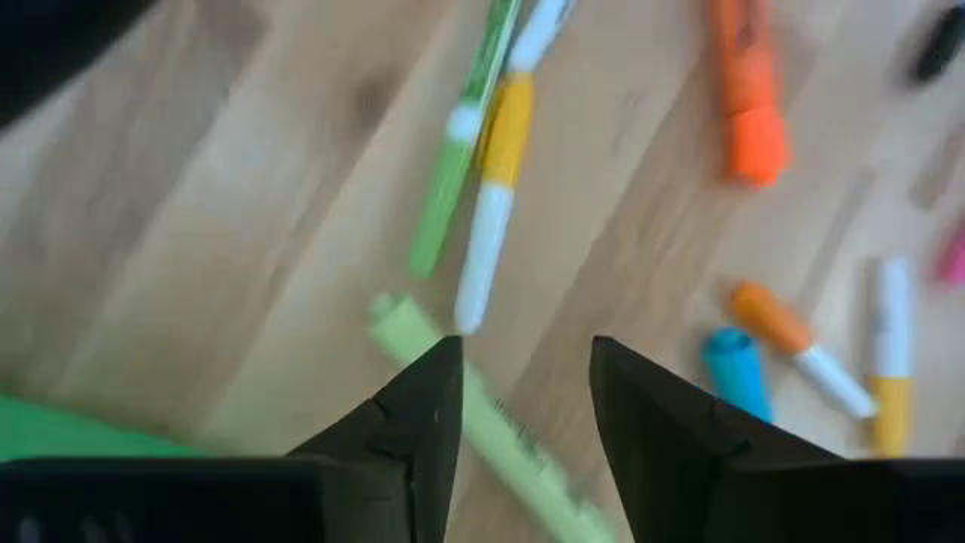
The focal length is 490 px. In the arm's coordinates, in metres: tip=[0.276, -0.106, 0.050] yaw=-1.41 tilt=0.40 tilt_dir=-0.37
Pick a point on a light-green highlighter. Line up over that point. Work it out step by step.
Light-green highlighter: at (475, 415)
Going straight down, the gripper lands at: (476, 328)
Offset right in the image ≈ -0.002 m
Offset up in the image ≈ -0.029 m
Image right, in the arm's axes = (cos(yaw), sin(yaw)) = (cos(-1.41), sin(-1.41)) = (0.160, -0.987)
Image up, in the arm's axes = (-sin(yaw), cos(yaw)) = (0.987, 0.160)
Move = offset right × image right + offset up × image up = -0.002 × (0.160, -0.987) + (-0.029) × (0.987, 0.160) = (-0.029, -0.003) m
New position = tip + move = (0.276, -0.106) + (-0.029, -0.003) = (0.247, -0.109) m
Distance to move = √((-0.029)² + (-0.003)²) = 0.029 m
Lined up before moving (within 0.02 m)? 0.029 ≥ 0.02, so no
